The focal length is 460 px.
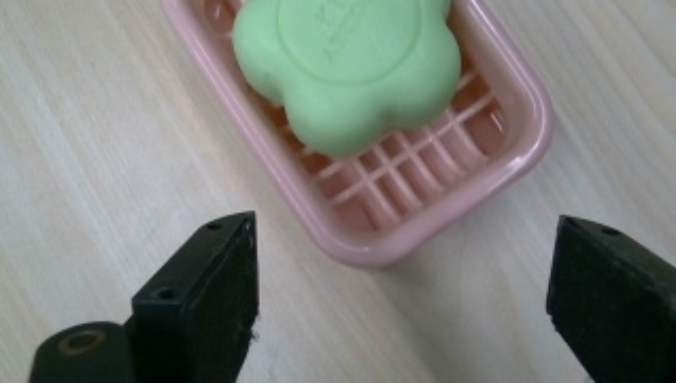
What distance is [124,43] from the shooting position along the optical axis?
18.6 centimetres

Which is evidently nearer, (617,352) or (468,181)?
(617,352)

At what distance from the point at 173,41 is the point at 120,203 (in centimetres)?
6.6

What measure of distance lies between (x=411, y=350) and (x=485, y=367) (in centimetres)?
2.8

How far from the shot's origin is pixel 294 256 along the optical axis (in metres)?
0.172

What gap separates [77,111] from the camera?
0.184 meters

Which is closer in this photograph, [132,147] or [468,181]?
[468,181]

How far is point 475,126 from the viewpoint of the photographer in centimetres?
15.7

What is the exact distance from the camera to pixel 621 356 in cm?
7.2

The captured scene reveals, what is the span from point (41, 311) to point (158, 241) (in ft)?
0.168

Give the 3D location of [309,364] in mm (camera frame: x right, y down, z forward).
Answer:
(-10, 64, 168)

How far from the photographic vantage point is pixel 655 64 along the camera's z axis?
0.170 meters

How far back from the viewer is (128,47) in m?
0.186

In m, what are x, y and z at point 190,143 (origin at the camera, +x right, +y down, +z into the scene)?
(-0.056, -0.018, 0.180)

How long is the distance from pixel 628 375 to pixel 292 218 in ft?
0.402

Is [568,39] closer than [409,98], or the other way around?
[409,98]

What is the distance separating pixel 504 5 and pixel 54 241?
19.4 centimetres

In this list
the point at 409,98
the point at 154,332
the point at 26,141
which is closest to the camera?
the point at 154,332

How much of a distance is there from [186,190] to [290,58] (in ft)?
0.251

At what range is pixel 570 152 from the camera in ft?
0.557

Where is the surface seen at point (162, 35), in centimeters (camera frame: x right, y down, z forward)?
(-6.8, -6.1, 18.5)

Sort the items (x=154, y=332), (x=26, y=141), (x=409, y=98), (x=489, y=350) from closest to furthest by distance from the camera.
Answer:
(x=154, y=332)
(x=409, y=98)
(x=489, y=350)
(x=26, y=141)

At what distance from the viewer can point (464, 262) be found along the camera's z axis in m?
0.168
